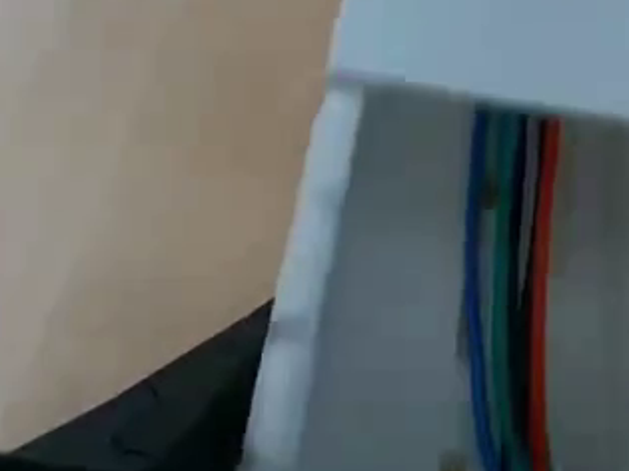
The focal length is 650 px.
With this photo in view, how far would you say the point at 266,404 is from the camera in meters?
0.08

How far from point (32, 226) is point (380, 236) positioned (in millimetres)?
74

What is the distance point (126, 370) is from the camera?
134 millimetres

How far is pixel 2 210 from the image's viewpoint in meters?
0.15

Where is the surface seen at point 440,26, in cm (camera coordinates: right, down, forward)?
(1.7, -2.7, 8.3)

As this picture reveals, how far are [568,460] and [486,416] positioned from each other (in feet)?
0.05

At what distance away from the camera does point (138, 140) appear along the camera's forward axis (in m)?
0.15

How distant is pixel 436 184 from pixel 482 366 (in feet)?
0.12

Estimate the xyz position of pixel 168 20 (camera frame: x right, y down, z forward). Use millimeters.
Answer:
(-33, -51, 157)

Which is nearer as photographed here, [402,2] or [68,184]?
[402,2]

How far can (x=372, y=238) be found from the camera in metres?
0.12

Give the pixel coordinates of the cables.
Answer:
(510, 256)

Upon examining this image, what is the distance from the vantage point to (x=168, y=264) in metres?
0.14

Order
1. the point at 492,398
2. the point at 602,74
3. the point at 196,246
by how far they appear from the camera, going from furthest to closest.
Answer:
the point at 196,246, the point at 492,398, the point at 602,74

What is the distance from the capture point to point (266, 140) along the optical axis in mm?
145

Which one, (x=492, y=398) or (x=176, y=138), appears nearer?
(x=492, y=398)

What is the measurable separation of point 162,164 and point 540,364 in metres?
0.09

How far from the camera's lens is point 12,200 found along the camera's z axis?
5.83 inches
